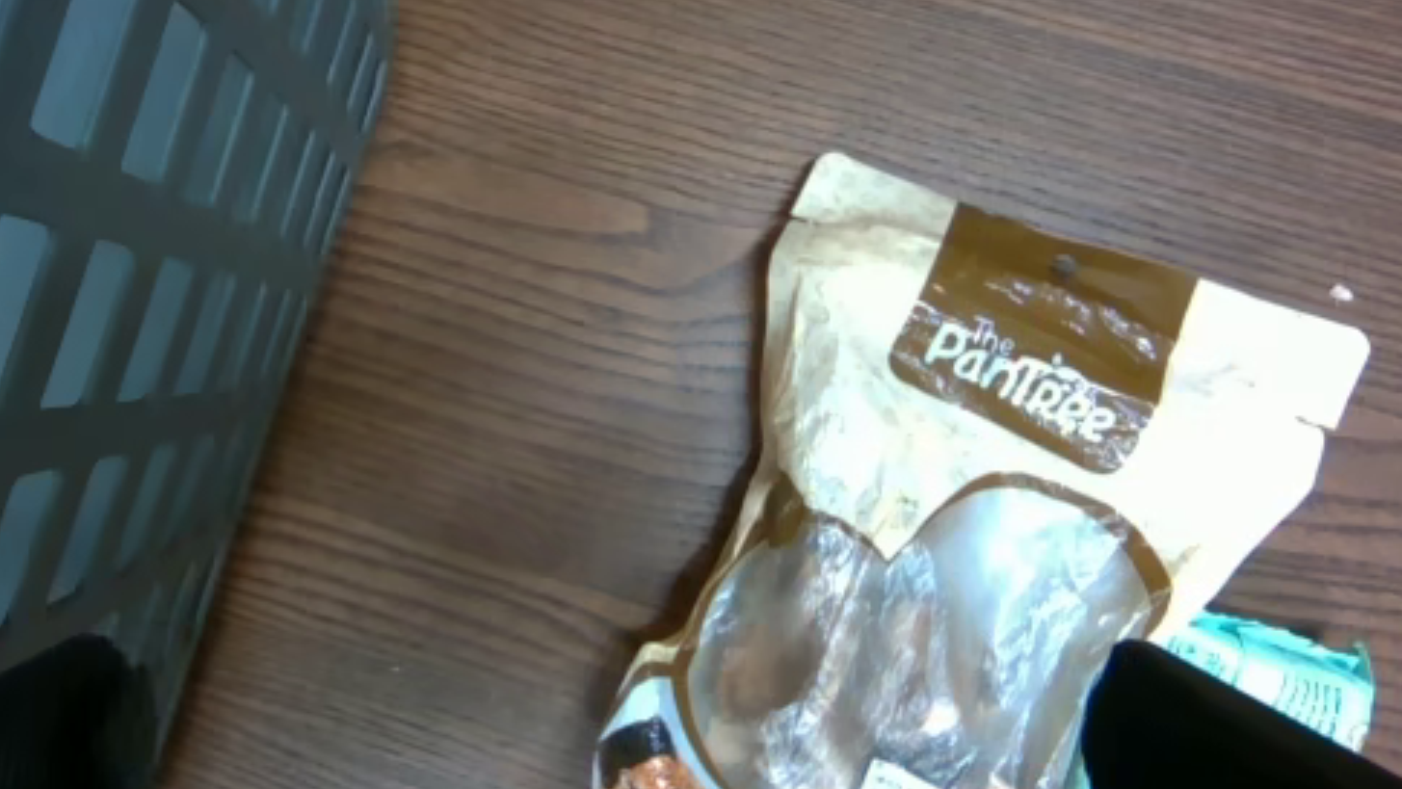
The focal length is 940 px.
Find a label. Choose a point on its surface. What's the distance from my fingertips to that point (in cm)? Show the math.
Where the fingertips would meet: at (577, 693), depth ~ 9.5 cm
Label: at (1042, 325), depth ~ 26.2 cm
Ahead = object depth - fingertip depth = 26.2 - 9.5 = 16.7 cm
Right of the fingertips ~ 12.8 cm
Down from the fingertips ~ -4.4 cm
Distance = sqrt(ahead**2 + right**2 + down**2) = sqrt(16.7**2 + 12.8**2 + (-4.4)**2) = 21.5 cm
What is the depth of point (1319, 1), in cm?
29.6
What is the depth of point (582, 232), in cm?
30.4
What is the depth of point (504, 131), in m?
0.306
